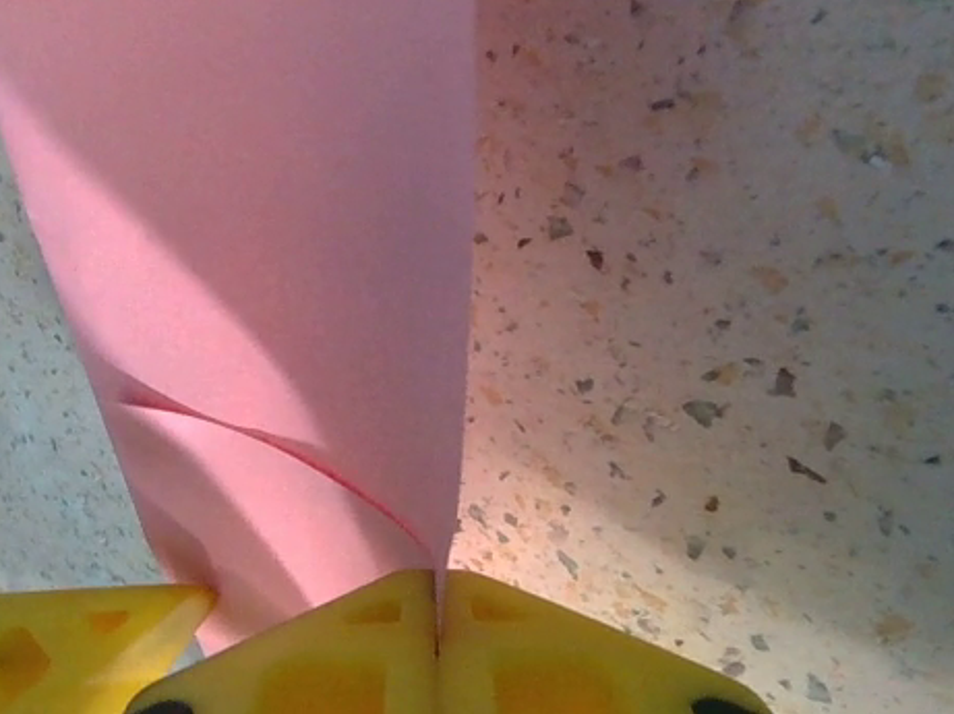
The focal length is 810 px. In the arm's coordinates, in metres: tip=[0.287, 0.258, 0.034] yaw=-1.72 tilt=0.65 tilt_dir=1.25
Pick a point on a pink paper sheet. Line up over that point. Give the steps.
Pink paper sheet: at (214, 3)
Going straight down, the gripper lands at: (545, 514)
Error right in the picture: about -0.054 m
Error up in the picture: about 0.066 m
Picture right, in the arm's axes = (cos(yaw), sin(yaw)) = (cos(-1.72), sin(-1.72)) = (-0.149, -0.989)
Picture up, in the arm's axes = (-sin(yaw), cos(yaw)) = (0.989, -0.149)
Move = error right * picture right + error up * picture up = -0.054 * (-0.149, -0.989) + 0.066 * (0.989, -0.149) = (0.073, 0.044) m
Goal = tip + move = (0.287, 0.258) + (0.073, 0.044) = (0.360, 0.302) m
Distance to move = sqrt(0.073^2 + 0.044^2) = 0.085 m
Lined up already (within 0.02 m)? 0.085 >= 0.02, so no
